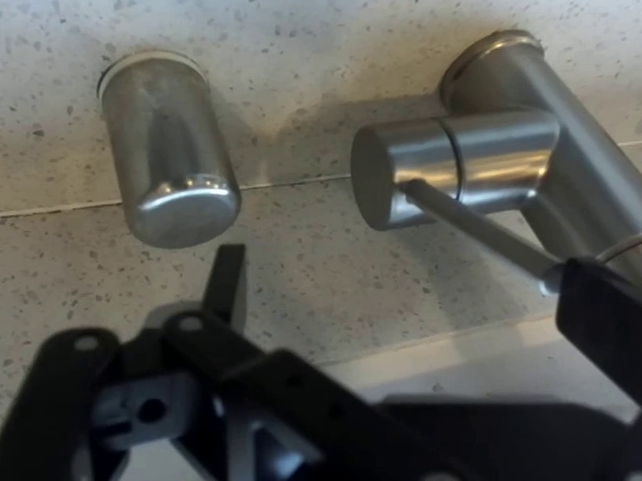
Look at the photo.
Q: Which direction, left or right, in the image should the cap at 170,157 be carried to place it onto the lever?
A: Right.
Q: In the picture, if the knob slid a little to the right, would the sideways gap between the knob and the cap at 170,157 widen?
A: Yes.
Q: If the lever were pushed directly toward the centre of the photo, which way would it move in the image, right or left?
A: Left.
